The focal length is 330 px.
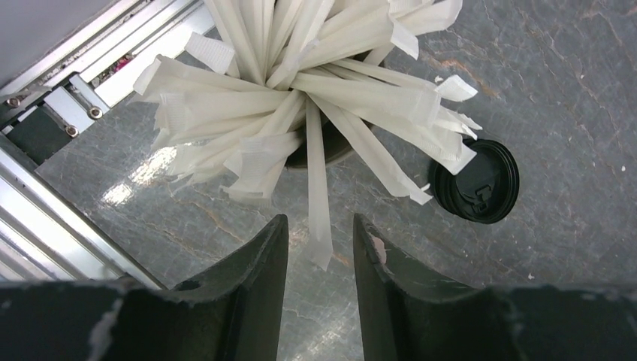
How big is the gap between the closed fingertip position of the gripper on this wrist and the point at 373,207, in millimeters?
244

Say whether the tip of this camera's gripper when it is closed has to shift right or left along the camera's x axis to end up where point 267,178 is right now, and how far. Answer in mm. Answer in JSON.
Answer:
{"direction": "left", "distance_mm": 24}

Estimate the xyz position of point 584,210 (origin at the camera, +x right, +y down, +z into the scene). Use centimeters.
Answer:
(37.3, 4.1, 45.9)

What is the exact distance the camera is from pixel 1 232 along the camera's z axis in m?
0.303

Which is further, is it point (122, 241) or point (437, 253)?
point (437, 253)

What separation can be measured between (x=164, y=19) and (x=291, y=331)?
36.9 cm

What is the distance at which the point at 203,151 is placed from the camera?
13.4 cm

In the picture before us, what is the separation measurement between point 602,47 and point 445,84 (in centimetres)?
44.1

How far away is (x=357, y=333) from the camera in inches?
16.29

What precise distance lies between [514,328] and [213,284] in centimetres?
6.3

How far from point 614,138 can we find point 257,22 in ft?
1.709

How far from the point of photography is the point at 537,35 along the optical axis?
1.277 feet

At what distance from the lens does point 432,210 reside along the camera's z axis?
1.322ft

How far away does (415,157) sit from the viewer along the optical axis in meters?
0.385

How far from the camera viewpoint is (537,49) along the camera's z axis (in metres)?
0.393

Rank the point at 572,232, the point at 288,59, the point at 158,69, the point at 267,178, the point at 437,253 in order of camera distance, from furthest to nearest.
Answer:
the point at 572,232
the point at 437,253
the point at 288,59
the point at 267,178
the point at 158,69

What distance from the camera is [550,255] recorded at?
1.515 ft

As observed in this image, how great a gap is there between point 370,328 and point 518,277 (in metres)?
0.458

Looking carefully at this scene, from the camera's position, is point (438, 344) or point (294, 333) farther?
point (294, 333)

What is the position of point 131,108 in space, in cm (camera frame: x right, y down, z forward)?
(-18.4, -7.0, 30.8)

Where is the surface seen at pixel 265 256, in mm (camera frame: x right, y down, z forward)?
(-17, 22, 94)

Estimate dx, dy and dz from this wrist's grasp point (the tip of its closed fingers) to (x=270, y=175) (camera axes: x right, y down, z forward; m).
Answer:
(-0.023, -0.021, 0.002)

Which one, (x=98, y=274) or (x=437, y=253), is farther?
(x=437, y=253)

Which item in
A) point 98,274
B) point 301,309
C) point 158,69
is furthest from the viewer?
point 301,309

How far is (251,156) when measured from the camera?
0.478 ft

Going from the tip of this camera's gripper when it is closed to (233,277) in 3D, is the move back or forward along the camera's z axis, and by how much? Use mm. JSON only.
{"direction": "back", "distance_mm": 69}

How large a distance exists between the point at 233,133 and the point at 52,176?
26.7cm
